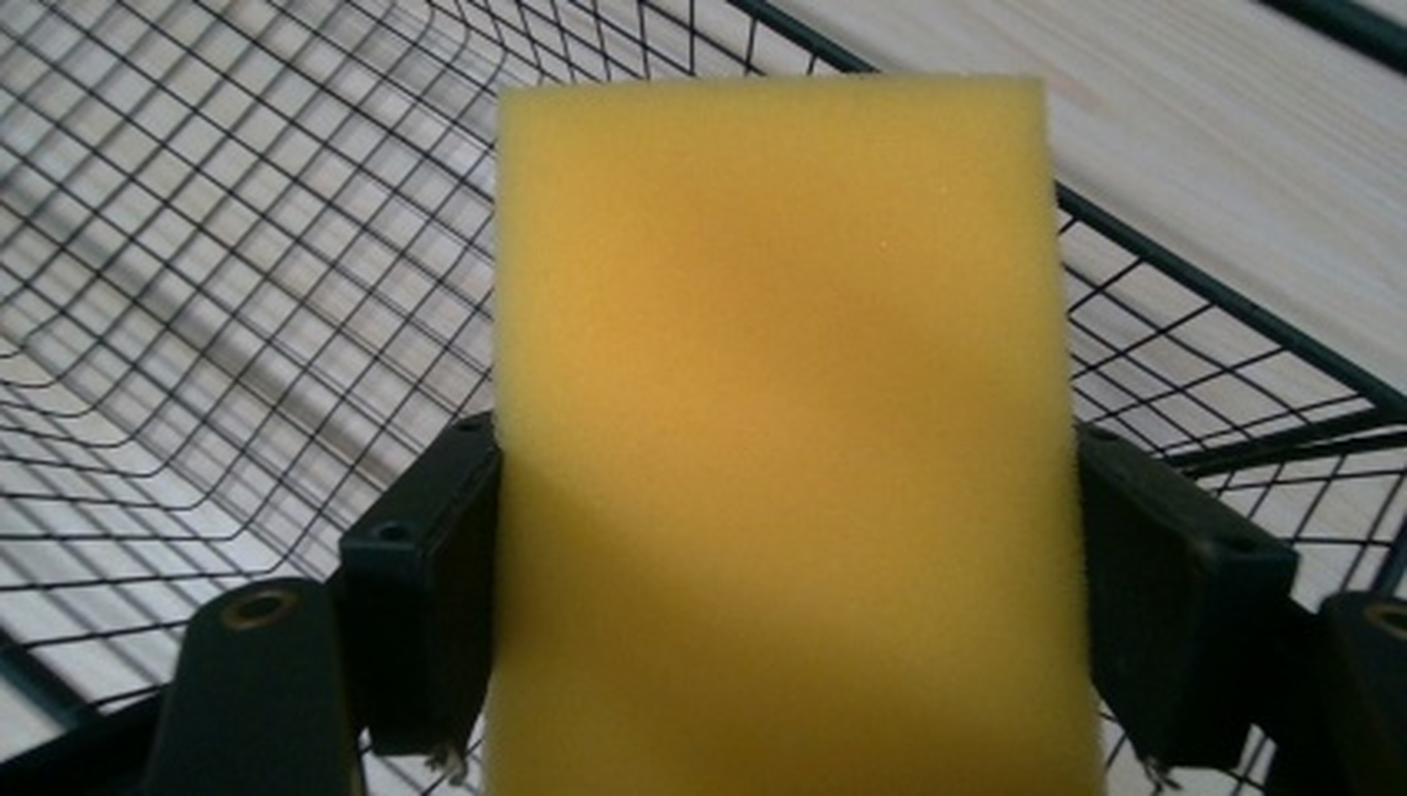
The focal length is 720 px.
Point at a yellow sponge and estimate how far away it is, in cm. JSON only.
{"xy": [794, 588], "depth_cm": 7.9}
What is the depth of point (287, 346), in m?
0.189
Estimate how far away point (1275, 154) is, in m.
0.197
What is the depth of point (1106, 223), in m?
0.117
